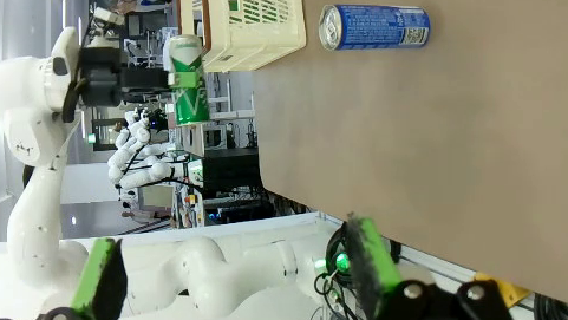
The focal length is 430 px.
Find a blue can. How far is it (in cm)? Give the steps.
Pixel: (376, 25)
Edges: (374, 6), (374, 49)
Span in pixels = 49 - 6 = 43 px
Physical span ≈ 5.0 cm
Depth = focal length · physical span / span in pixels = 430 · 5.0 / 43 = 50.0 cm
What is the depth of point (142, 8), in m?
5.356
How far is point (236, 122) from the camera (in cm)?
409.0
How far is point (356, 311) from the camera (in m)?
0.910
